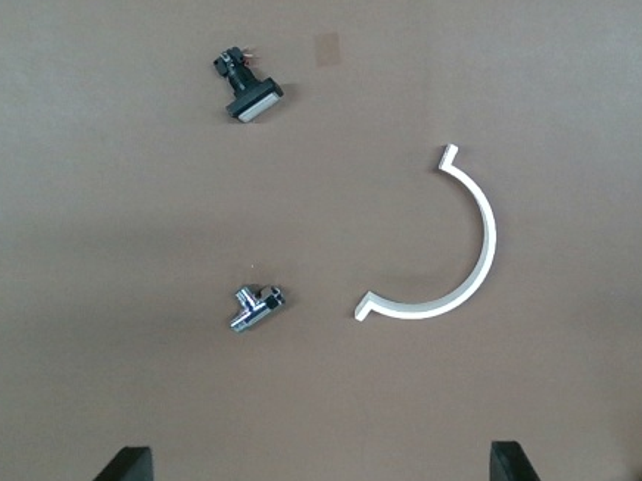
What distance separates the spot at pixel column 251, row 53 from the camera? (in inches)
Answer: 21.6 inches
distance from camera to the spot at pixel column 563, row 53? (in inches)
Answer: 20.7 inches
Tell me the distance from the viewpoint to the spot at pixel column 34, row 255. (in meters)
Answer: 0.603 meters
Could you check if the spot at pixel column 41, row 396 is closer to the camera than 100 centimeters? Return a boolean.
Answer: true
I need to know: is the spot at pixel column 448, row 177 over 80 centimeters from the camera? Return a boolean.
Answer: false
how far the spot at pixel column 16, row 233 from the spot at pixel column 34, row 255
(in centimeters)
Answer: 2.8 centimeters
